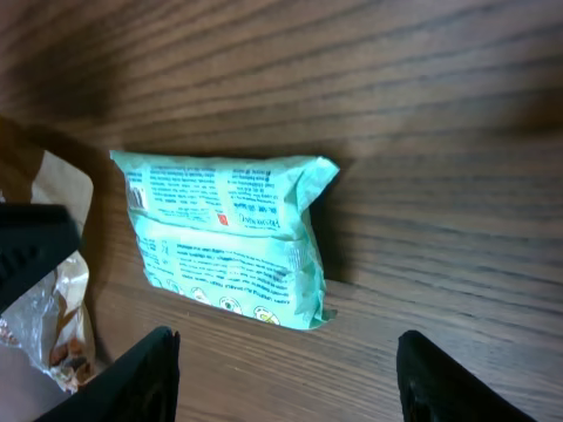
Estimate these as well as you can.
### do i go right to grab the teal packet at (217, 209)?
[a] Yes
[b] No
b

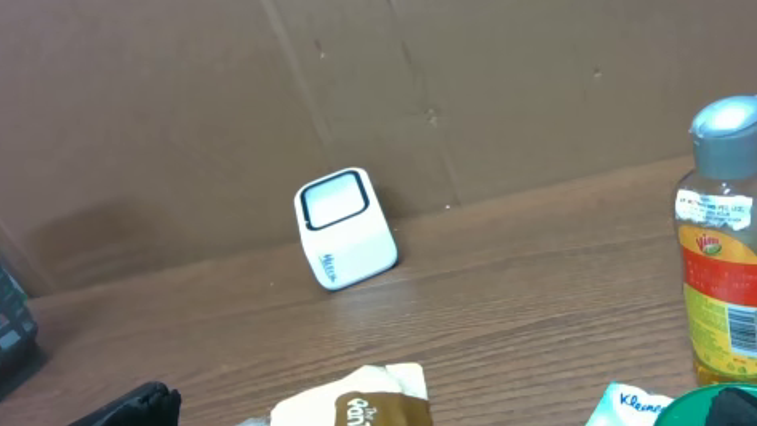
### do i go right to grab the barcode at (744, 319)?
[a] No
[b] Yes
b

